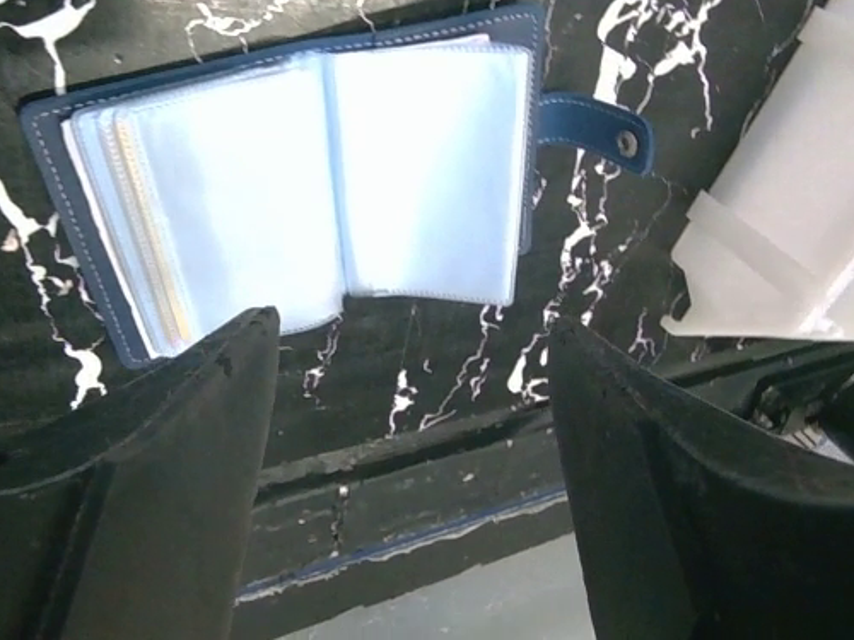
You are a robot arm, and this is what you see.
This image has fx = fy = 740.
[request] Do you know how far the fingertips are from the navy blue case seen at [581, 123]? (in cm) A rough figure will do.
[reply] I estimate 15cm.
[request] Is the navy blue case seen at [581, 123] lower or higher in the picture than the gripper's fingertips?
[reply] In the picture, the navy blue case seen at [581, 123] appears higher than the gripper's fingertips.
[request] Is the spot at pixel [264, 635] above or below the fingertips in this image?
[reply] The spot at pixel [264, 635] appears below the fingertips in the image.
